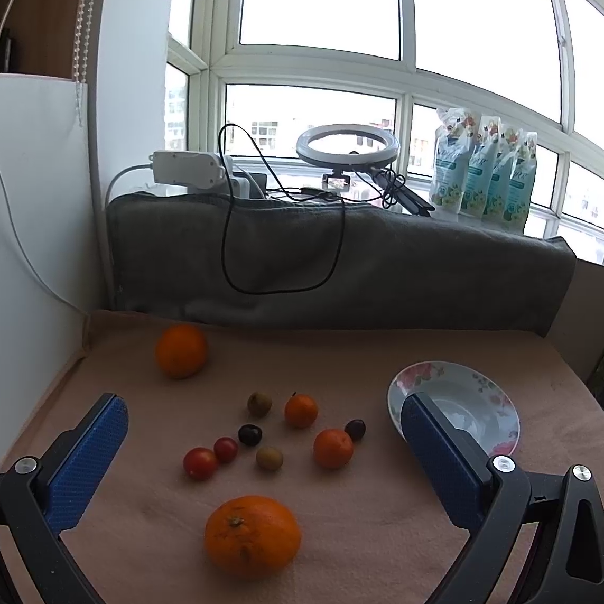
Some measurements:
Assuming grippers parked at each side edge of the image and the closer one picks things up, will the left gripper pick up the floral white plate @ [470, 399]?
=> No
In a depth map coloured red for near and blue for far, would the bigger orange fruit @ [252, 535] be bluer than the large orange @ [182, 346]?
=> No
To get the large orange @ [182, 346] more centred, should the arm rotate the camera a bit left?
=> Yes
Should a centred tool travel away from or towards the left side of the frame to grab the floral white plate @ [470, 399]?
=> Away from
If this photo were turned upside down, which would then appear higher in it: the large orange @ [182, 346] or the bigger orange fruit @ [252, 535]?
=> The bigger orange fruit
